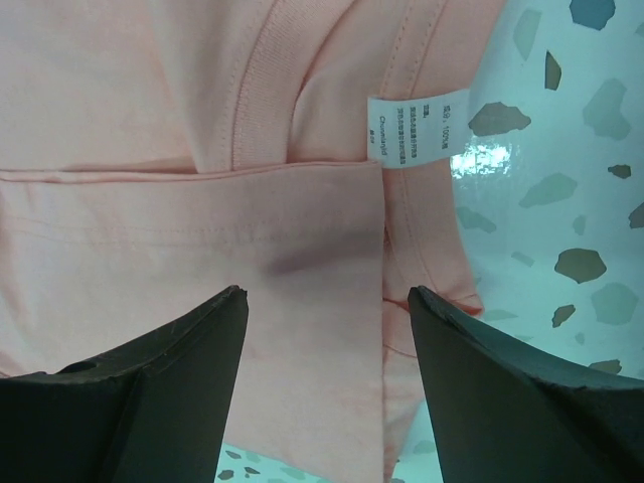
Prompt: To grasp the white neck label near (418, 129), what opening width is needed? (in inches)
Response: 1.0 in

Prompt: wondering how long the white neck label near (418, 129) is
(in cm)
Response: 3.5 cm

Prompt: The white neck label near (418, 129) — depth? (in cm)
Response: 13.6 cm

